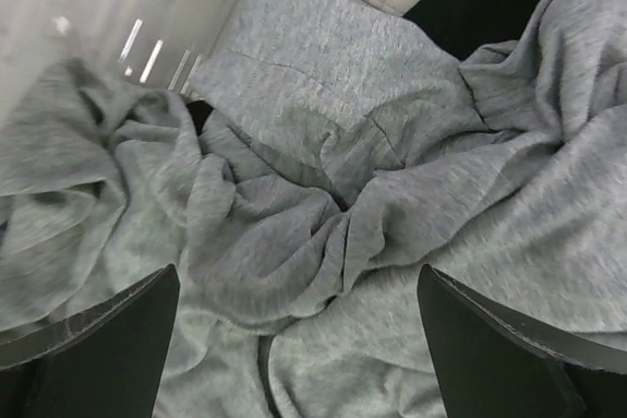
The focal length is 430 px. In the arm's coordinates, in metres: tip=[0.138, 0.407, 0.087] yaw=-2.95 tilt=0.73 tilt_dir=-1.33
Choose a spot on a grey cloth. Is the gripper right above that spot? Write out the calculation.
Grey cloth: at (359, 157)
Going straight down, the gripper lands at: (296, 278)
Offset right in the image ≈ 0.023 m
Offset up in the image ≈ 0.042 m
Image right, in the arm's axes = (cos(yaw), sin(yaw)) = (cos(-2.95), sin(-2.95)) = (-0.982, -0.190)
Image up, in the arm's axes = (-sin(yaw), cos(yaw)) = (0.190, -0.982)
Move = offset right × image right + offset up × image up = 0.023 × (-0.982, -0.190) + 0.042 × (0.190, -0.982) = (-0.015, -0.046) m
Target = tip + move = (0.138, 0.407) + (-0.015, -0.046) = (0.123, 0.361) m
Distance to move = √((-0.015)² + (-0.046)²) = 0.048 m
Lined up (within 0.02 m)? 0.048 ≥ 0.02, so no
